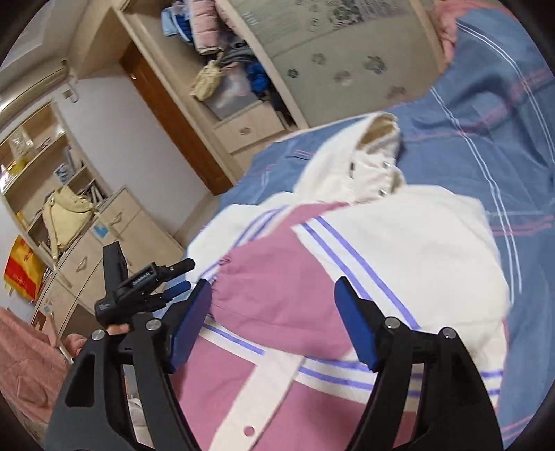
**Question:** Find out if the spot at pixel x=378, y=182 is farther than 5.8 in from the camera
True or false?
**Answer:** true

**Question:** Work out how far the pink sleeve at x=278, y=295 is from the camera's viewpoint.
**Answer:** Looks like 9.3 in.

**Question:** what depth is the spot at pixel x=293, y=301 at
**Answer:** Around 8.8 in.

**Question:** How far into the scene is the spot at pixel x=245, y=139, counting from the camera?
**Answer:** Depth: 48.5 in.

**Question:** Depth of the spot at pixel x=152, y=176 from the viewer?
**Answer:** Its depth is about 71.1 in.

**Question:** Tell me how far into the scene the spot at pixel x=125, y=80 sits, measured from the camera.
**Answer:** It's 56.4 in away.

